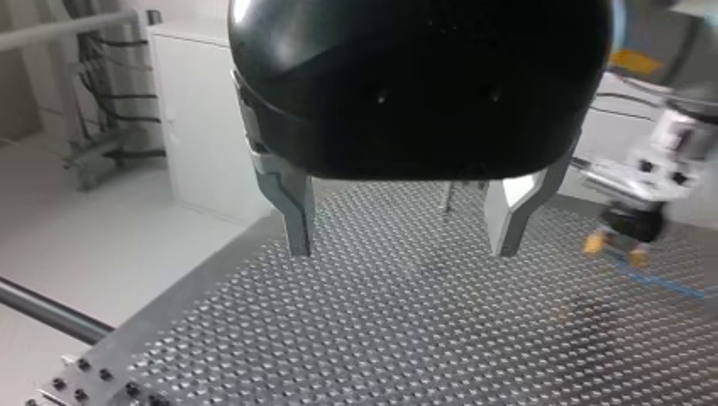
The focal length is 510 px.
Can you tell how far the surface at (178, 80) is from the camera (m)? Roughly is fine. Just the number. 1.77
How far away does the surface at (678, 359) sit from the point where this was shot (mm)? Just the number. 602
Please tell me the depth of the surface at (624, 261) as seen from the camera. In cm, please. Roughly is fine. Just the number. 67
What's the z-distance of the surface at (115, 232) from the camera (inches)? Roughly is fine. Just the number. 76
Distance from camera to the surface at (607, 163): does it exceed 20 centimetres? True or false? True
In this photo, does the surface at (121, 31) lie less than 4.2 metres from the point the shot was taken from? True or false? True
